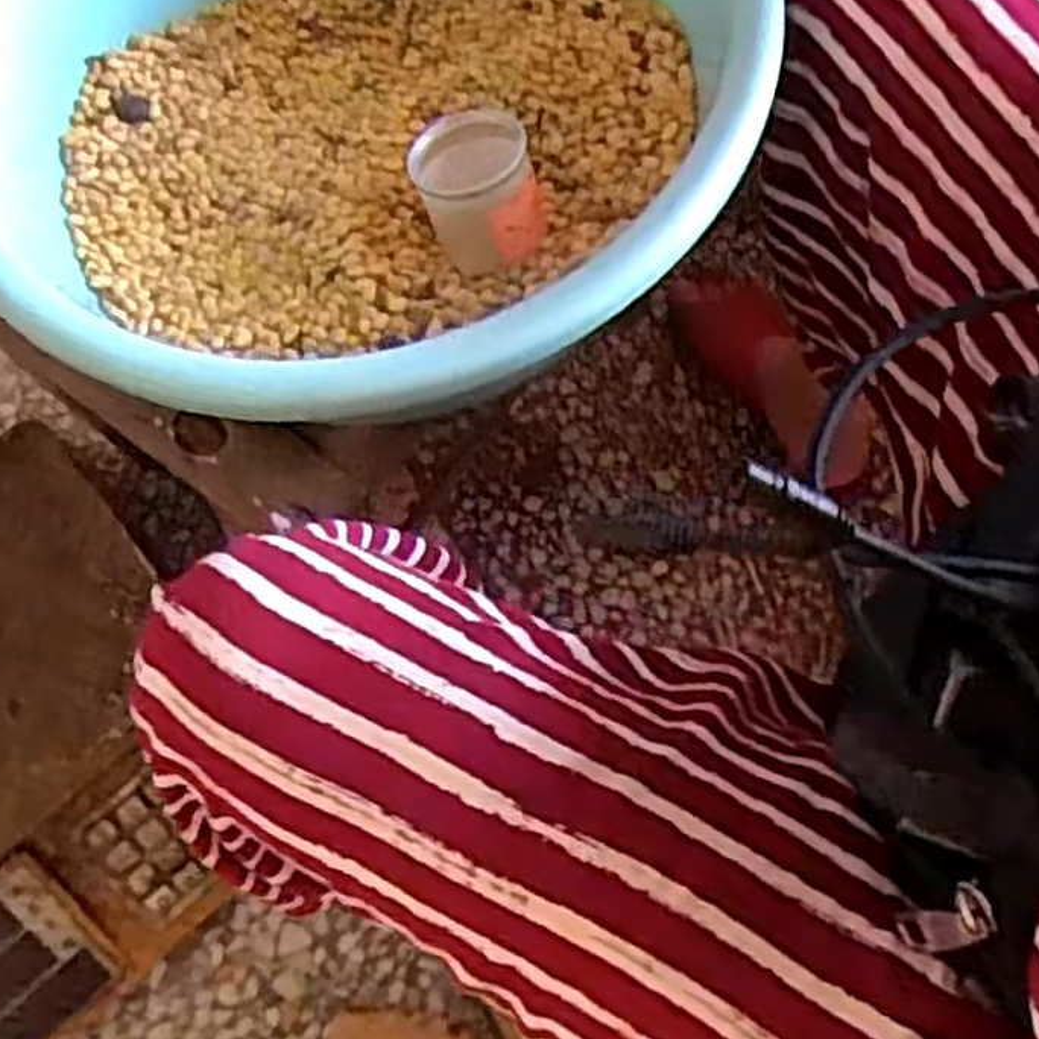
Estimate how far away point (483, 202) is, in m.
0.496
